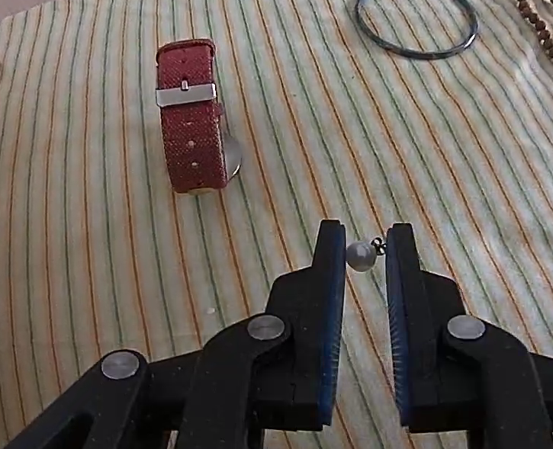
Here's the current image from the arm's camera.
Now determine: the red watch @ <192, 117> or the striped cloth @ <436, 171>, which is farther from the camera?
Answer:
striped cloth
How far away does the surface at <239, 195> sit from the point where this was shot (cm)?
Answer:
18.5
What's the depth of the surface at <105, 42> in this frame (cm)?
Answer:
22.6
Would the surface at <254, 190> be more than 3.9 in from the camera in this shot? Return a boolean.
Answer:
true
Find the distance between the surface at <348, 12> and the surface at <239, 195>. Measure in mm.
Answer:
125
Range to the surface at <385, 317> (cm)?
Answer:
16.2
